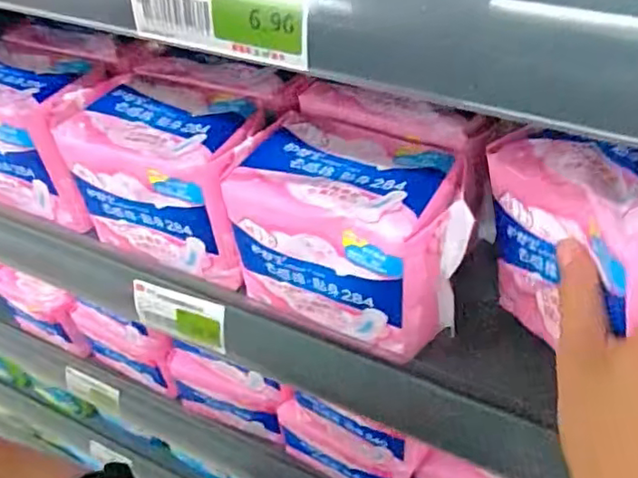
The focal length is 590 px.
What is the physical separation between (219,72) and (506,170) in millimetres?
220

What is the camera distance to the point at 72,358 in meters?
0.673

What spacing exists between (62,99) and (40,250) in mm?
133

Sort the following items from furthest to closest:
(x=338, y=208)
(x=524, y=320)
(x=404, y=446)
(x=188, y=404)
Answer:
(x=188, y=404) > (x=404, y=446) > (x=524, y=320) > (x=338, y=208)

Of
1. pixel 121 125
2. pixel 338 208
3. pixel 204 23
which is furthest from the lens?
pixel 121 125

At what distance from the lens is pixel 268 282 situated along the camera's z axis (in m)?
0.371

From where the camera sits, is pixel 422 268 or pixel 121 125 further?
pixel 121 125

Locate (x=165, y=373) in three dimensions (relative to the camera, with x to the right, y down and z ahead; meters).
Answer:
(-0.153, 0.135, 0.599)

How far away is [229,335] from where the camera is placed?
416 mm

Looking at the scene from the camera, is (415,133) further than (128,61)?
No

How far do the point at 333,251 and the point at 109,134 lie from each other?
165mm

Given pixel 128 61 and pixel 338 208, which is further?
pixel 128 61

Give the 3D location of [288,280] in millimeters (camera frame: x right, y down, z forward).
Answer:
(-18, 25, 355)

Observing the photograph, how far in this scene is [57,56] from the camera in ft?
1.526

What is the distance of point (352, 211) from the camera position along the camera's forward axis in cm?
30.7

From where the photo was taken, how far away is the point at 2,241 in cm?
50.2

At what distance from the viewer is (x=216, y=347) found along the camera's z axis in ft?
1.399

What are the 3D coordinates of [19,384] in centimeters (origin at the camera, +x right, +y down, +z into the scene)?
(-46.1, 22.4, 93.0)

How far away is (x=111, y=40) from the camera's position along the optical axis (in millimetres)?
470

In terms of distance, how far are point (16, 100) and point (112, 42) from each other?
0.315 ft

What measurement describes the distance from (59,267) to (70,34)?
188 millimetres

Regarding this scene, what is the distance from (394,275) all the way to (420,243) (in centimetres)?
2.4

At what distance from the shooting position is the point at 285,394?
51.5cm
